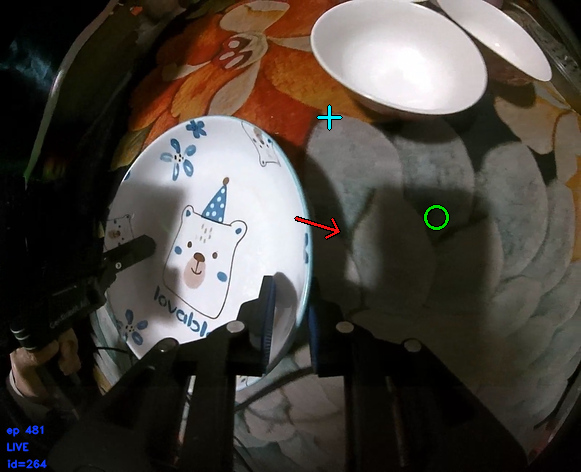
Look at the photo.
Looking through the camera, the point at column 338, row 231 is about 135 mm away.
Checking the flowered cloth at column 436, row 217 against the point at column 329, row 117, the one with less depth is the flowered cloth at column 436, row 217.
